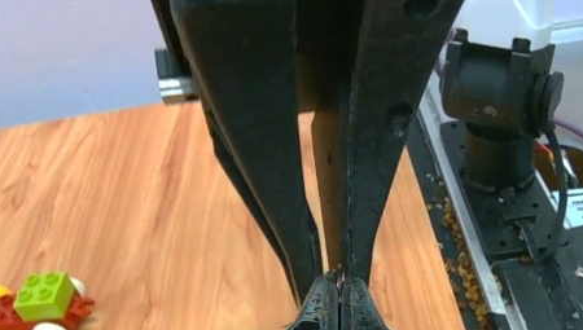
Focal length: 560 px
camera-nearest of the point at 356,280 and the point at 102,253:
the point at 356,280
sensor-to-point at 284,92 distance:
0.127 m
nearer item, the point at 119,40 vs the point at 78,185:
the point at 78,185
